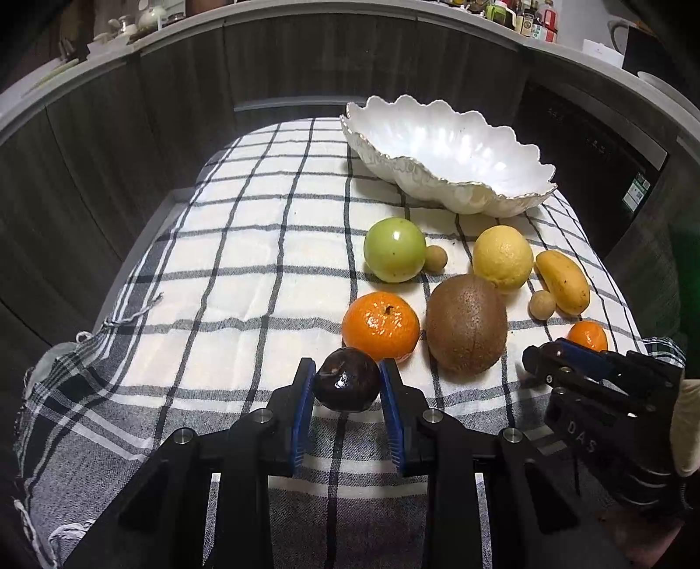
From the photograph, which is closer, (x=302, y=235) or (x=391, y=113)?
(x=302, y=235)

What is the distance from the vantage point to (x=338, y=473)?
0.428 ft

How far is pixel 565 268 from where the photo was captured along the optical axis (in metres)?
0.196

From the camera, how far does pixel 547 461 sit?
4.8 centimetres

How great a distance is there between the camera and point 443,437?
0.213ft

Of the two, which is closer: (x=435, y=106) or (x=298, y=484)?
(x=298, y=484)

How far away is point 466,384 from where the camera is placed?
0.164m

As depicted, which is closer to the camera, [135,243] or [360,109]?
[360,109]

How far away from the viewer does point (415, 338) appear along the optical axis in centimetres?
15.6

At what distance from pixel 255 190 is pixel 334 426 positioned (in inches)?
10.25

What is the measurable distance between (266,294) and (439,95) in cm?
89.9

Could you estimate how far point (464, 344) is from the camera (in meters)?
0.143

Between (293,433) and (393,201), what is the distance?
263 mm

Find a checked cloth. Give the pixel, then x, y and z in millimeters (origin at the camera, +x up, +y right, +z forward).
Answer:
(244, 271), at (22, -86, 212)

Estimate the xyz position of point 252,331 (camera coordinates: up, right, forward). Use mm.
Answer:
(-24, -67, 181)

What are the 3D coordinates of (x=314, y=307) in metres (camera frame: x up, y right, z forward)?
(-0.007, -0.024, 0.196)

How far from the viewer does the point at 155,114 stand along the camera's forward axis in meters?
0.642

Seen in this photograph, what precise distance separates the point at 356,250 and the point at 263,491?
205mm
